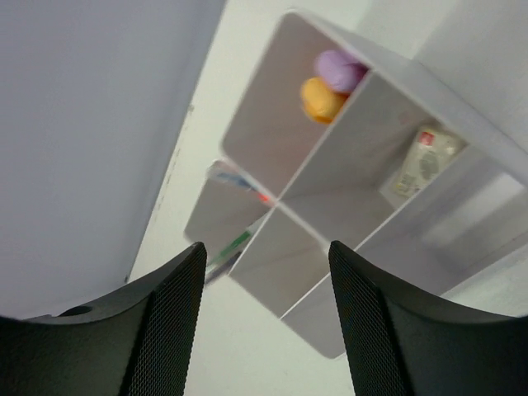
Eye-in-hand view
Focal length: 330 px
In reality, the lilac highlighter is 24 millimetres wide.
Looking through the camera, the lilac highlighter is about 156 millimetres away.
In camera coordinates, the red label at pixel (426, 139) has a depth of 224 millimetres.
